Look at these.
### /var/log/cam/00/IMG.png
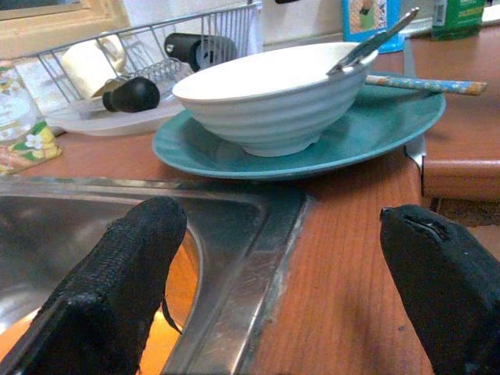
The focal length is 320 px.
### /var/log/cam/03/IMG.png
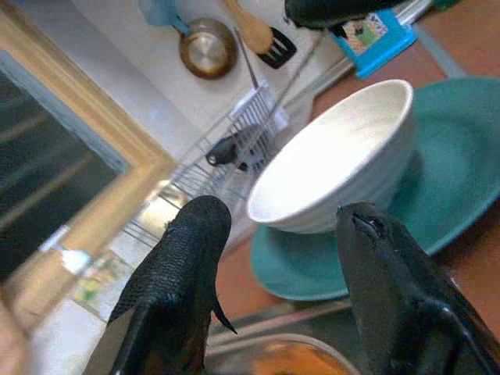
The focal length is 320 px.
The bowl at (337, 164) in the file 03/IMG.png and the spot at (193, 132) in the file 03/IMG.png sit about 642 millimetres from each other.
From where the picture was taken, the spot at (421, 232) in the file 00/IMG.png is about 78 millimetres away.
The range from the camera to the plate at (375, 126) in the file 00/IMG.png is 265 millimetres.
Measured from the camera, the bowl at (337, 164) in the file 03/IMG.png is 323 millimetres away.
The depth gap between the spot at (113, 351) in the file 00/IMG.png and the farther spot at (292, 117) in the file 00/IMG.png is 145 millimetres.
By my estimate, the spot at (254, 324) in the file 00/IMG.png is 135 millimetres from the camera.
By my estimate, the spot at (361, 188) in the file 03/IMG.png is 191 millimetres from the camera.
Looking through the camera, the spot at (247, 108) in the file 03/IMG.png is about 632 millimetres away.
